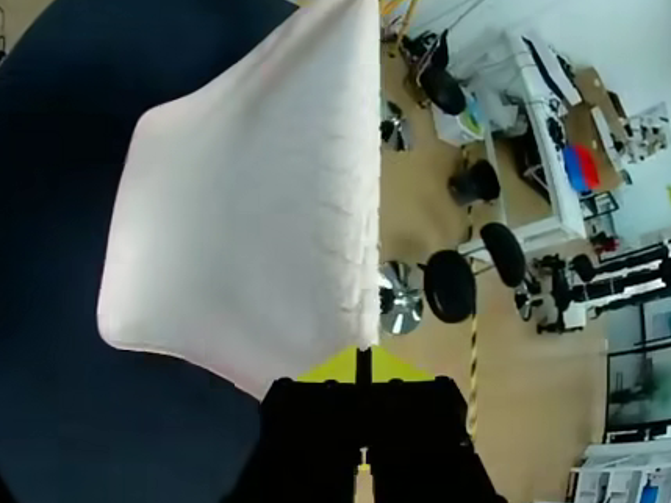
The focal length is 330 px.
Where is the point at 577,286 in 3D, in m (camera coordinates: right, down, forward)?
(1.896, 0.306, 2.080)

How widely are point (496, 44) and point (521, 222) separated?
55.48 inches

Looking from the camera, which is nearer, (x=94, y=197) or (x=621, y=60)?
(x=94, y=197)

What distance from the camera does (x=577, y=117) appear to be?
1855 millimetres

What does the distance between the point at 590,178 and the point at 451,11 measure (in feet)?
4.536

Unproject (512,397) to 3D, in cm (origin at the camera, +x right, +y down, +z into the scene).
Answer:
(116.1, 101.0, 183.4)

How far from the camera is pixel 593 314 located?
2013 millimetres

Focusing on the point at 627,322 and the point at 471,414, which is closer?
the point at 471,414

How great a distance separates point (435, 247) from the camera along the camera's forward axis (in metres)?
1.734

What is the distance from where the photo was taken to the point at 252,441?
1.287 feet

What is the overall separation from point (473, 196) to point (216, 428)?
1.799 metres

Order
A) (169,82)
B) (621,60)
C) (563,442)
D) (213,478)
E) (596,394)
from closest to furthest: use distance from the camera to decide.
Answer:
(213,478), (169,82), (621,60), (563,442), (596,394)

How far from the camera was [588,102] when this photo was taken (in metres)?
1.827

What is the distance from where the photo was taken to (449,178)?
192.9 cm

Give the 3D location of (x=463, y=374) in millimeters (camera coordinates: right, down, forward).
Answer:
(702, 698, 1657)

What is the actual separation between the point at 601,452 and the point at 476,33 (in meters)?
4.275

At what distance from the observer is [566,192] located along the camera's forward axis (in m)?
1.371

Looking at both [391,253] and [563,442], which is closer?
[391,253]

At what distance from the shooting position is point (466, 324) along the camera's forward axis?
1753mm

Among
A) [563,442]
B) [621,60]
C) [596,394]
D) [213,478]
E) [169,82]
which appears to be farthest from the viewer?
[596,394]

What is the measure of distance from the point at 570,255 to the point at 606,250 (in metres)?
1.432

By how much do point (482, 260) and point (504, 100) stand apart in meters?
1.312

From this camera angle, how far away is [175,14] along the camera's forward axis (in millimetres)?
458
